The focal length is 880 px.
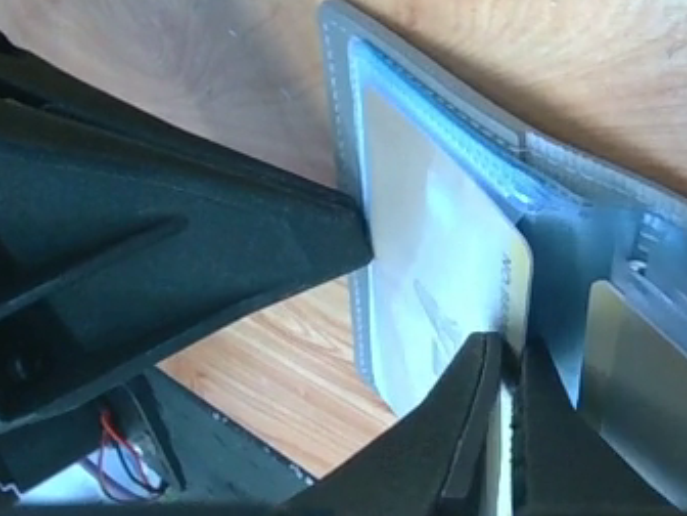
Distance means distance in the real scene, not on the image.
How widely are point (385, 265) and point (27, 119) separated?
71mm

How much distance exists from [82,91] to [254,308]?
0.178 ft

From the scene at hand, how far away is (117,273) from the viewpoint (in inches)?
7.40

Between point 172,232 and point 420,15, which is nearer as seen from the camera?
point 420,15

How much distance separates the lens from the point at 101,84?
30.7 cm

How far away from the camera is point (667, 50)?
10.7 cm

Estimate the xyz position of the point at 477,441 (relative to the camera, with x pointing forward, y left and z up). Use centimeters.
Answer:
(9.6, -1.5, -2.0)

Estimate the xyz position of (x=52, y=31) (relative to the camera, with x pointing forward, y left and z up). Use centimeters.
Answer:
(32.4, 9.5, 7.7)

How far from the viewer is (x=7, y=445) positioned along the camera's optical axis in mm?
511

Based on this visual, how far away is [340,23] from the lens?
0.17m

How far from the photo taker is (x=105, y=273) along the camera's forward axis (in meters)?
0.19

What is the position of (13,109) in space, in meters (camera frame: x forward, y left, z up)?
(0.174, 0.058, 0.027)

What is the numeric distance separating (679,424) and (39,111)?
0.13 metres

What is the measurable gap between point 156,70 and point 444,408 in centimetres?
18.0

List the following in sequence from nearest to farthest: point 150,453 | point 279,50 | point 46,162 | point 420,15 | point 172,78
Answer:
point 420,15
point 46,162
point 279,50
point 172,78
point 150,453

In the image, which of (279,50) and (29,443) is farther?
(29,443)

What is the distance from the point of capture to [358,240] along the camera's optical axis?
184 millimetres

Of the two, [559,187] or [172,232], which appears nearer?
[559,187]

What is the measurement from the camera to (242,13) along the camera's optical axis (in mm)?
201

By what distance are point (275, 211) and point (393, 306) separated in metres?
0.03

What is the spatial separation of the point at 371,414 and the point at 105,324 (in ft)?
0.28

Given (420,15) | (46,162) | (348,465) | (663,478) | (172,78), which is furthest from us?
(172,78)

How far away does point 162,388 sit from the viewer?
448 mm
